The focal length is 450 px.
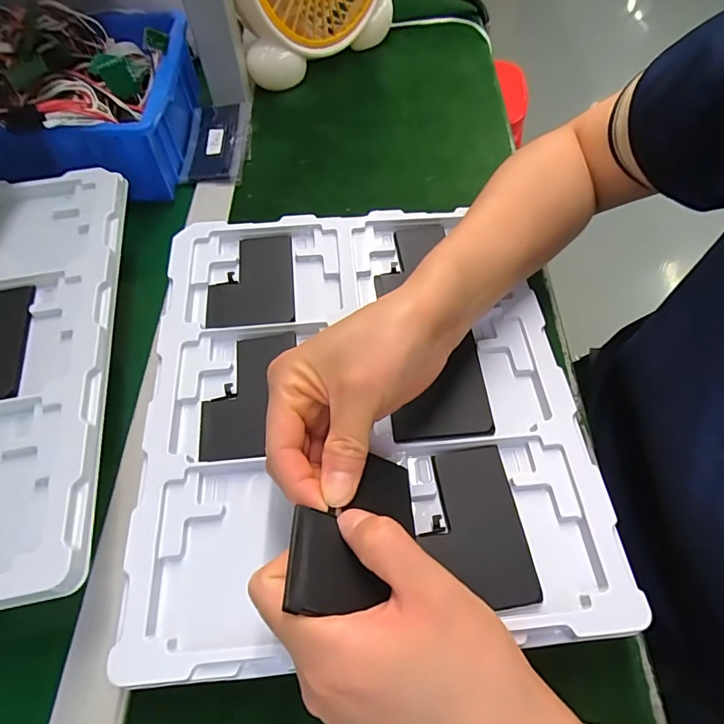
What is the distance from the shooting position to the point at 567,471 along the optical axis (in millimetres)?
279

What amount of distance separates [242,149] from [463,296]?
347mm

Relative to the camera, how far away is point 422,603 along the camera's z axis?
0.566 ft

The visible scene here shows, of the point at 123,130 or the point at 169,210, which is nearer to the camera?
the point at 123,130

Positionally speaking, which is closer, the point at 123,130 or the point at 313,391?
the point at 313,391

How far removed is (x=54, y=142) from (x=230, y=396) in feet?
0.961

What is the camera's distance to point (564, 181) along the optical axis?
0.326 metres

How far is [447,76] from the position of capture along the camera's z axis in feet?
1.823

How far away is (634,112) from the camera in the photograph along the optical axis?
28.6 cm

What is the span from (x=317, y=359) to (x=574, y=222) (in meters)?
0.236

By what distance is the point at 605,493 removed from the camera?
0.270 metres

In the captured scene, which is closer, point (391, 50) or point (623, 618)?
point (623, 618)

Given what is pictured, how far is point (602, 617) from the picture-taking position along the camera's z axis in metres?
0.236

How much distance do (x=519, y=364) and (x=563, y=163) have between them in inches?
5.93

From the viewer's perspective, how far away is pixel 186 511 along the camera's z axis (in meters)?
0.273

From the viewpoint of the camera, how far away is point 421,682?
0.160m

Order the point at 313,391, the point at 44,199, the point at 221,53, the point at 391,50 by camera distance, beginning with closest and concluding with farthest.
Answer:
the point at 313,391
the point at 44,199
the point at 221,53
the point at 391,50

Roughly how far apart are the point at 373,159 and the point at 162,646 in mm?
455

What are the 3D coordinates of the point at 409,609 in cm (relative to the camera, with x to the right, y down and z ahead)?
(1.8, 9.4, 17.2)

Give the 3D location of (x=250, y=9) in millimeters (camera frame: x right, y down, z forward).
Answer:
(-115, -365, 471)

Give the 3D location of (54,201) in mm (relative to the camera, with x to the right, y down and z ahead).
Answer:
(-246, -129, 364)

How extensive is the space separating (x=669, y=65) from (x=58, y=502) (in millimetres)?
432

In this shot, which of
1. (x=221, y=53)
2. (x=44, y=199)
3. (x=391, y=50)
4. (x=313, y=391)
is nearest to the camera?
(x=313, y=391)
